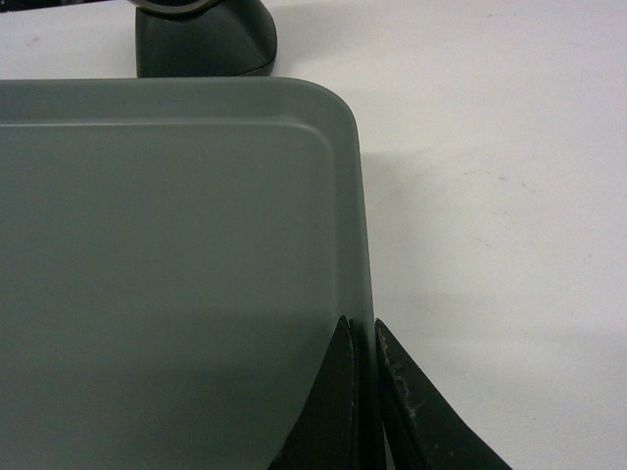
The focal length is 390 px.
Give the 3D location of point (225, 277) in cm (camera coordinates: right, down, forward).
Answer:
(-2.8, 1.1, 11.8)

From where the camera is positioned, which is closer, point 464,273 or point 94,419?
point 94,419

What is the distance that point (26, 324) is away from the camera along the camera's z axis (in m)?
0.112

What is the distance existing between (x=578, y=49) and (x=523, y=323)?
0.221 meters

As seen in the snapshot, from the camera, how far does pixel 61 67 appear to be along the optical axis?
1.069ft

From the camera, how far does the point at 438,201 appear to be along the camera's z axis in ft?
0.664

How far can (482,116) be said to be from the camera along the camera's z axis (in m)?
0.238

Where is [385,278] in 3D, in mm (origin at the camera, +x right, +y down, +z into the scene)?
(29, 16, 178)

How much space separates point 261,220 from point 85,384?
0.066m

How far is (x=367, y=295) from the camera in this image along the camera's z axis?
0.107m

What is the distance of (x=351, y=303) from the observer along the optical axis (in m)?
0.110

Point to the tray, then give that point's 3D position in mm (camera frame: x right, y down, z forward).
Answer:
(177, 255), at (-45, 4, 123)

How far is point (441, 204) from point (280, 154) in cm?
9.5

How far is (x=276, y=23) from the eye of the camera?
0.328 meters

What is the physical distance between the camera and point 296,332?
4.30 inches

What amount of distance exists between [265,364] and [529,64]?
0.892ft

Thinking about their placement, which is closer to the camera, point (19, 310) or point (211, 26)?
point (19, 310)

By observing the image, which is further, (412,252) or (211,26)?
(211,26)
